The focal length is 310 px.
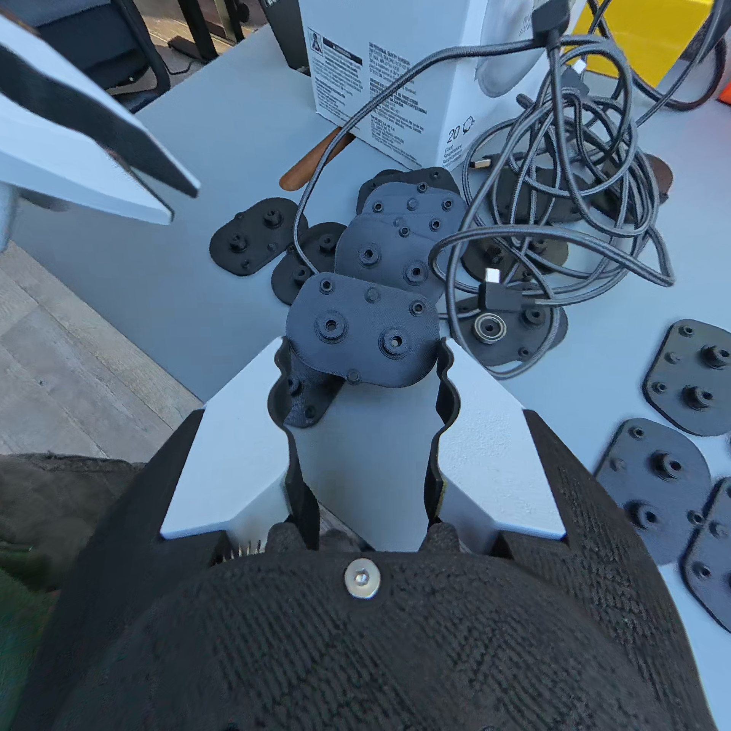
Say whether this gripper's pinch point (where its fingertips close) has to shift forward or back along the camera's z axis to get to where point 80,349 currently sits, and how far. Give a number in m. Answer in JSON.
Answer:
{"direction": "forward", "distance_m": 0.861}

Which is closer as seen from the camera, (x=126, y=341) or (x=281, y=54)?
(x=281, y=54)

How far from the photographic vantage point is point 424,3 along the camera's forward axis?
0.507 ft

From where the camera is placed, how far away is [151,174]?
0.383 ft

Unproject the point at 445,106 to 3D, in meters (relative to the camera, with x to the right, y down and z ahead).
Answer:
(0.048, -0.155, 0.184)

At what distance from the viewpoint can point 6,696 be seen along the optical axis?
106 millimetres

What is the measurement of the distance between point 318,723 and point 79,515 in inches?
9.97

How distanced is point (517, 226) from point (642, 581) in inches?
4.35

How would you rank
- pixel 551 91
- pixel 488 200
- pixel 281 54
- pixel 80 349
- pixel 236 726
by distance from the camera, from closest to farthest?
pixel 236 726 → pixel 551 91 → pixel 488 200 → pixel 281 54 → pixel 80 349

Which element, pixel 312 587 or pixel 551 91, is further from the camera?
pixel 551 91

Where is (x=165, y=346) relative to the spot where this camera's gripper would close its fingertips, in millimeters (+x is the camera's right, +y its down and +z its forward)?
(-124, 2, 38)

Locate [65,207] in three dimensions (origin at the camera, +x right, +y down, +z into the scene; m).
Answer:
(-0.136, -0.071, 0.139)

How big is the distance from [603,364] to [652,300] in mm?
59

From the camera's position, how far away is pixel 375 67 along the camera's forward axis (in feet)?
0.639

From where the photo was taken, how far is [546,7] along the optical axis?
148 millimetres

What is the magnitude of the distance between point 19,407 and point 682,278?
1.493 metres

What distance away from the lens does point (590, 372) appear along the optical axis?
0.588ft

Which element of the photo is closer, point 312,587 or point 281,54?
point 312,587

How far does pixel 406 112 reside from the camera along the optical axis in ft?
0.662

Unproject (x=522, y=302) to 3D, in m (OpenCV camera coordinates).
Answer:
(0.081, -0.033, 0.159)

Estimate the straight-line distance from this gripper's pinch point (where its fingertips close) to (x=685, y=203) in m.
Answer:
0.260

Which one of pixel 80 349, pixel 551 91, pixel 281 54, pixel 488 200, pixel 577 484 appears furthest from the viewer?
pixel 80 349

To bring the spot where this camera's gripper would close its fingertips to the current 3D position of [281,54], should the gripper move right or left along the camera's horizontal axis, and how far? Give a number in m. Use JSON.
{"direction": "left", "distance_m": 0.080}

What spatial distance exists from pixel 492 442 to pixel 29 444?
134.0 cm

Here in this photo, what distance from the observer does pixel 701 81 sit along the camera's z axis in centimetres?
26.5

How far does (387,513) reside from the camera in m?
0.156

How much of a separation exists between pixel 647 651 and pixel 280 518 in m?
0.068
